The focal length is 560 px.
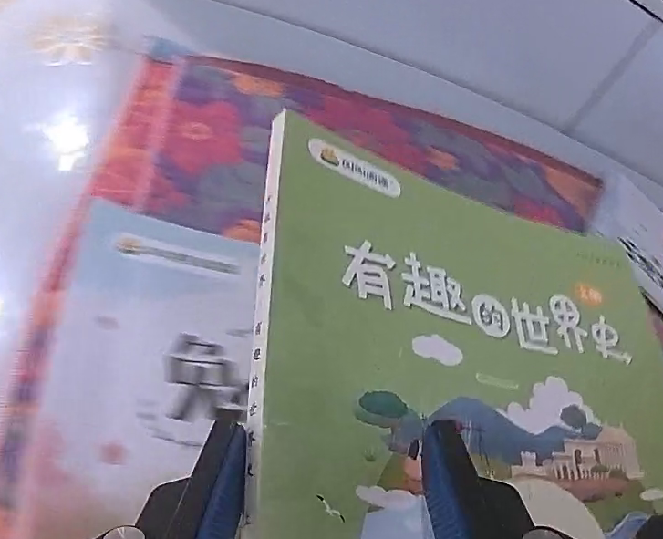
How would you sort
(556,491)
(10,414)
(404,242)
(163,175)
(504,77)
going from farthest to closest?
(504,77), (163,175), (10,414), (404,242), (556,491)

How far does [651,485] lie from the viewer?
174 mm

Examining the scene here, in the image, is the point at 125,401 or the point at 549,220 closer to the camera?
the point at 125,401

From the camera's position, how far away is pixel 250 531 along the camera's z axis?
11.3cm

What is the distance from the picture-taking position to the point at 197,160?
1.066ft

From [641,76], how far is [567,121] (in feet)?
0.331

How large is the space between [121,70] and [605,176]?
0.477m

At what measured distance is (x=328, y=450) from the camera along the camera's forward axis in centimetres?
13.3

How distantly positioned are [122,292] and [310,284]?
0.074 meters

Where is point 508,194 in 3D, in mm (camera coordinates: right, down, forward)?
(139, -59, 423)

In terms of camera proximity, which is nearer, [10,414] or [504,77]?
[10,414]

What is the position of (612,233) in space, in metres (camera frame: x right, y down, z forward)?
(0.249, -0.033, 0.452)

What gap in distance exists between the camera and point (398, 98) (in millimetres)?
468

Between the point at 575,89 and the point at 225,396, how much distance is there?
1.682 feet

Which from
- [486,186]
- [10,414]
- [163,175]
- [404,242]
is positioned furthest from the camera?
[486,186]

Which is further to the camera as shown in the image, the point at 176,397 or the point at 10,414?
the point at 10,414

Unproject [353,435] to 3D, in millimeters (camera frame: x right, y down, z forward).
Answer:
(6, 42, 139)

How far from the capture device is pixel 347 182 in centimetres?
18.7

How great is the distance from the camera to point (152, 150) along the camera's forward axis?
31.7 centimetres

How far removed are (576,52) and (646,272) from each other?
23.0 centimetres

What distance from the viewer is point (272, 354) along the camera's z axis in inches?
5.49

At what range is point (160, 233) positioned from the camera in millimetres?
206

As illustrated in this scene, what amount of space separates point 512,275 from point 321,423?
0.104m
